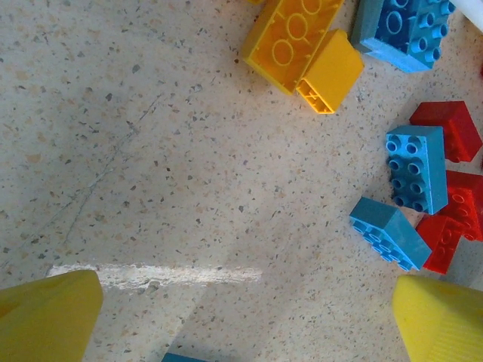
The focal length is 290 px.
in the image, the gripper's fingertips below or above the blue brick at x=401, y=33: Below.
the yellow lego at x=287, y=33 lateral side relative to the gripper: Right.
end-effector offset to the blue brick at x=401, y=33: Right by 10 cm, up by 7 cm, forward by 14 cm.
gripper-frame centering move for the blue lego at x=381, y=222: Right by 9 cm, down by 4 cm.
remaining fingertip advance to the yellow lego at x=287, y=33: 10 cm.
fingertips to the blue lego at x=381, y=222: 14 cm.
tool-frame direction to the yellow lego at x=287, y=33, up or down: Up.
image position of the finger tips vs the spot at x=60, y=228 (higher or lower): Lower.
